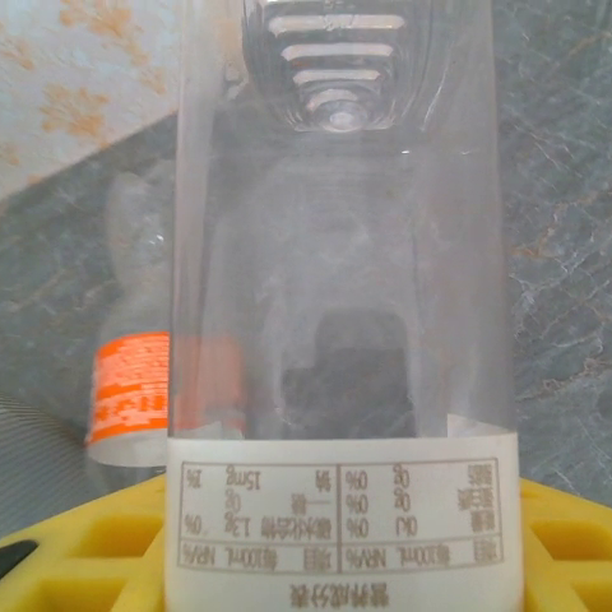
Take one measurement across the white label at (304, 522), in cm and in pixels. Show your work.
Physical size ≈ 3.9 cm
Edges: (167, 522), (519, 522)
Apparent size = 519 - 167 = 352 px
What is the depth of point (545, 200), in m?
0.299
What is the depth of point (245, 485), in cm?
5.2
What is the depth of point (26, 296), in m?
0.380
